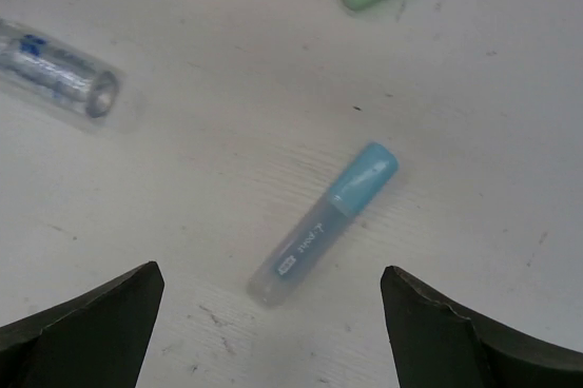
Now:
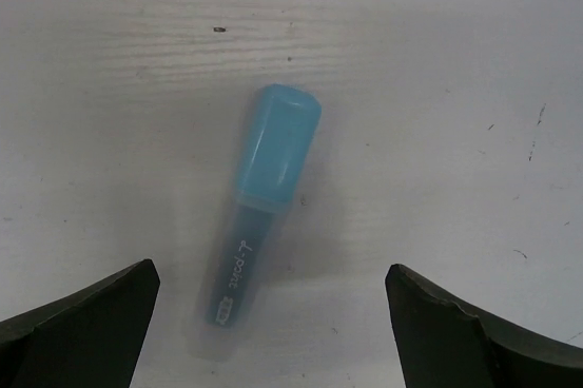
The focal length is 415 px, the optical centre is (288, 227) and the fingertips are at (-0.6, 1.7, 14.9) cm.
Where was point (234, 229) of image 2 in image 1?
[318, 215]
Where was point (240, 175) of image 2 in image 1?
[336, 186]
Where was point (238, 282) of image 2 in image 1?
[304, 249]
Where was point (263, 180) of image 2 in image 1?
[348, 192]
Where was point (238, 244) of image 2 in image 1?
[316, 224]
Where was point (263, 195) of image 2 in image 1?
[345, 202]
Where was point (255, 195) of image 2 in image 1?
[340, 198]
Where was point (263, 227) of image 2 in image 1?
[335, 222]
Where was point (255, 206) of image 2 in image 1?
[337, 206]
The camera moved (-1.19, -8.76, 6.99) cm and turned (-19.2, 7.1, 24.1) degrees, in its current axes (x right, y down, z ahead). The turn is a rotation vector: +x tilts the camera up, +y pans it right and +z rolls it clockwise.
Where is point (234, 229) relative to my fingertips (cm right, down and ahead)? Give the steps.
Match in image 1: (318, 215)
Lens distortion: small
Without the rotation = (318, 215) rotated by (19.2, -7.1, -24.1) degrees = (229, 72)
Parallax in y = 72 - 229 = -157 px
Pixels from centre = 72 - 227 = -155 px
Depth = (focal length * move down - pixels from centre * move ahead) / parallax = (415 * (-8.76) - (-155) * 6.99) / (-157) = (-3635.4 - (-1083.45)) / (-157) = -2551.95 / (-157) = 16.3 cm
Right of the camera = (x - centre x) * depth / focal length = (234 - 288) * 16.3 / 415 = -2.1 cm
Down from the camera = (y - centre y) * depth / focal length = (229 - 227) * 16.3 / 415 = 0.1 cm
From the fingertips = (right, down, depth) - fingertips = (-2.1, 0.1, 16.3) - (-0.6, 1.7, 14.9) = (-1.5, -1.6, 1.4) cm
Would the fingertips close on that exact spot? no
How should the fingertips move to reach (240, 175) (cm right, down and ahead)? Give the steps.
Match in image 1: (336, 186)
Lens distortion: small
Without the rotation = (336, 186) rotated by (19.2, -7.1, -24.1) degrees = (234, 32)
Parallax in y = 32 - 175 = -143 px
Pixels from centre = 32 - 227 = -195 px
Depth = (focal length * move down - pixels from centre * move ahead) / parallax = (415 * (-8.76) - (-195) * 6.99) / (-143) = (-3635.4 - (-1363.05)) / (-143) = -2272.35 / (-143) = 15.9 cm
Right of the camera = (x - centre x) * depth / focal length = (240 - 288) * 15.9 / 415 = -1.8 cm
Down from the camera = (y - centre y) * depth / focal length = (175 - 227) * 15.9 / 415 = -2.0 cm
From the fingertips = (right, down, depth) - fingertips = (-1.8, -2.0, 15.9) - (-0.6, 1.7, 14.9) = (-1.2, -3.7, 1.0) cm
Would the fingertips close on that exact spot? no
